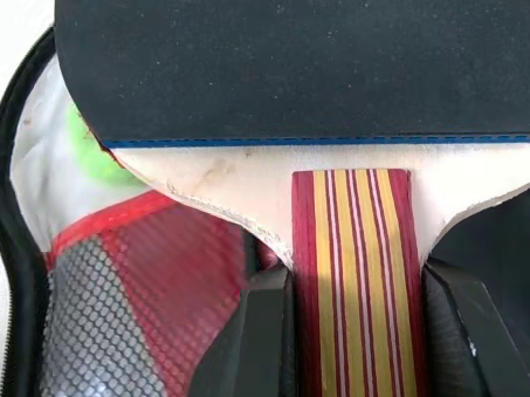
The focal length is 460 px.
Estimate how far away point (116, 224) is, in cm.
21.1
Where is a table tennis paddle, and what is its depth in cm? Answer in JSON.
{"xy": [338, 47], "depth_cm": 10.5}
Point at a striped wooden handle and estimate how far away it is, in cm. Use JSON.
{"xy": [352, 303], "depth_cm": 8.1}
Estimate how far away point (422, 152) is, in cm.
10.2
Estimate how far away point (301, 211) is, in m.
0.093
